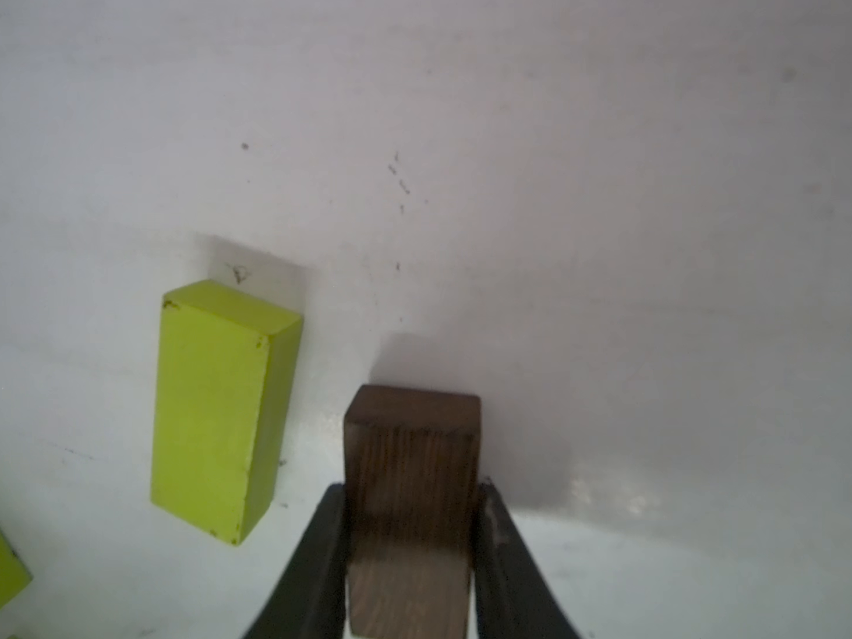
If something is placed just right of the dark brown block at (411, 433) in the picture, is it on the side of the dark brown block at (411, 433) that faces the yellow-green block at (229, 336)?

no

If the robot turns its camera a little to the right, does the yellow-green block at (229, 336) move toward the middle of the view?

no

